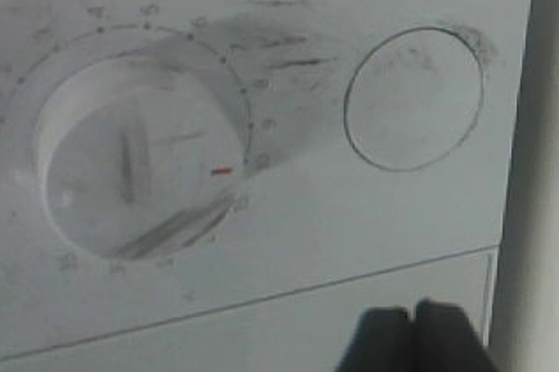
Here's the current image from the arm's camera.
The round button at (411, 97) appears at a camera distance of 0.202 m.
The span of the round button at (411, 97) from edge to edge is 0.035 m.
